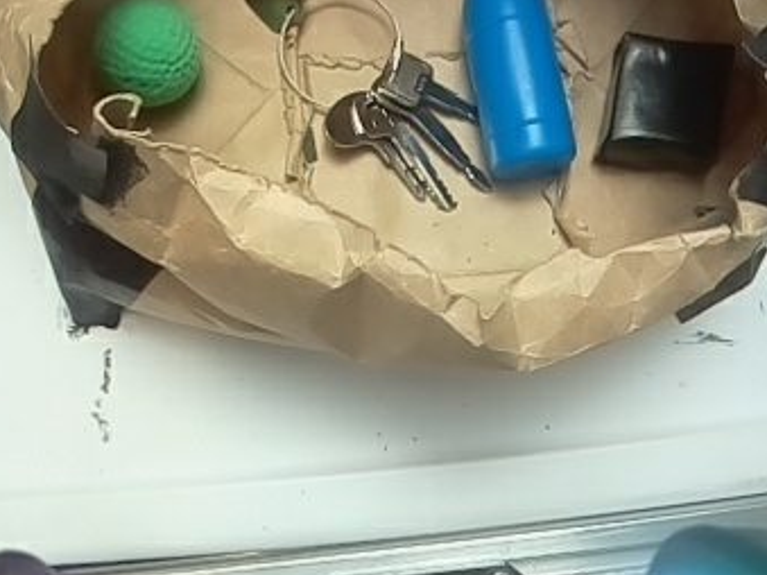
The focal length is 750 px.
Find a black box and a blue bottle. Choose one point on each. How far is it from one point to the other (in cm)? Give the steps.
Black box: at (666, 103), depth ~ 27.9 cm
Blue bottle: at (512, 48), depth ~ 28.0 cm
Offset in the image plane ~ 6.2 cm
Depth offset = 28.0 - 27.9 = 0.1 cm
Total distance = sqrt(offset in the image plane**2 + depth offset**2) = sqrt(6.2**2 + 0.1**2) = 6.2 cm
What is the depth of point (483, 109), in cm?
28.8
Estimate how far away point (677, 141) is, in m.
0.277
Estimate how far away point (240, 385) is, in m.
0.295
